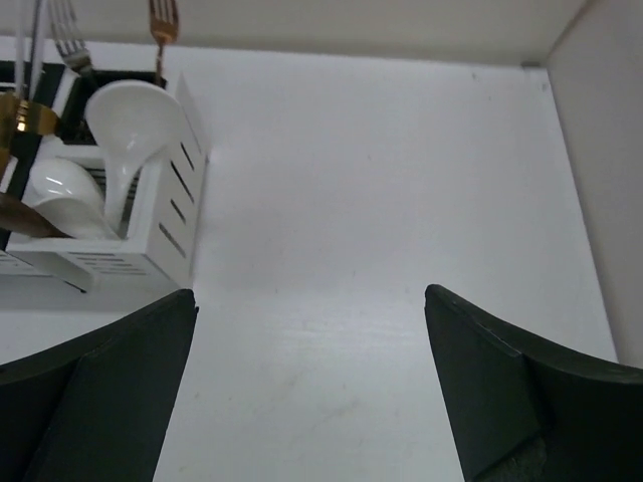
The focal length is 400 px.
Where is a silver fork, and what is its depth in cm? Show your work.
Location: (67, 39)
Endpoints: (58, 49), (83, 40)
Apparent size = √((83 - 58)² + (49 - 40)²) = 27 px
Physical size ≈ 2.4 cm
Distance from the camera = focal length · physical size / apparent size = 400 · 2.4 / 27 = 35.6 cm
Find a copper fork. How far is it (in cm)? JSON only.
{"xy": [164, 20], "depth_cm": 34.4}
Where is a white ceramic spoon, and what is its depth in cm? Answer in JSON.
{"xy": [133, 115], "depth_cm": 29.0}
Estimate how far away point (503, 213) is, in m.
0.480
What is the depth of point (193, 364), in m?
0.396
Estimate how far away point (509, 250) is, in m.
0.462
